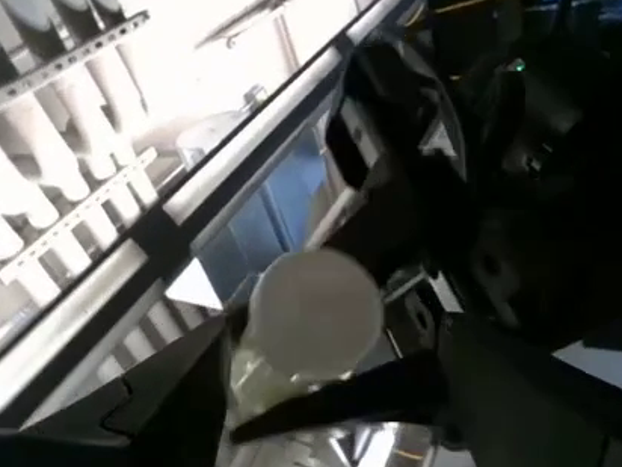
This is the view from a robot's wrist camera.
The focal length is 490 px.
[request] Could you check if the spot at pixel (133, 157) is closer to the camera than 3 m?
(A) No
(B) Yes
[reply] (B) Yes
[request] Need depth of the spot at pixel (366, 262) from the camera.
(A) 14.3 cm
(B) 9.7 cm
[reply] (A) 14.3 cm
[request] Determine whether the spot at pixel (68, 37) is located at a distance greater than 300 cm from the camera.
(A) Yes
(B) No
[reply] (B) No
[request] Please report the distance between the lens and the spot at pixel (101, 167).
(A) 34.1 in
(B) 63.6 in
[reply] (B) 63.6 in
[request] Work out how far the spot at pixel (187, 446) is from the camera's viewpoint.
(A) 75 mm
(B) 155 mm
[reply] (A) 75 mm
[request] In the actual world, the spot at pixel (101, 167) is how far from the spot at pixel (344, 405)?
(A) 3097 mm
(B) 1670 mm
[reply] (B) 1670 mm
